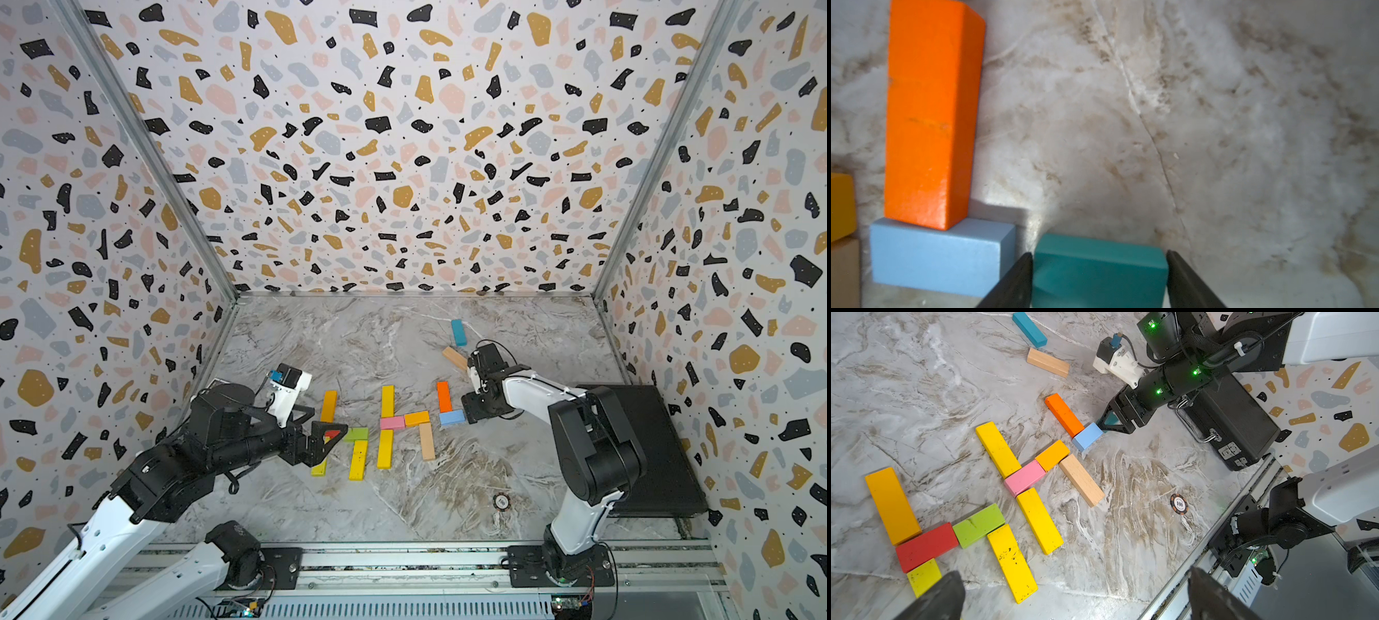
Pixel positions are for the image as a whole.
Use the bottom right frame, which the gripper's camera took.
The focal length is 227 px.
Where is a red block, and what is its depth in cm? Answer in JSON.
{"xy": [926, 547], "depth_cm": 27.0}
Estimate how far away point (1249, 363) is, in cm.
26.3
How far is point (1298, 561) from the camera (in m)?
0.505
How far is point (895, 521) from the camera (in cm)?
27.2
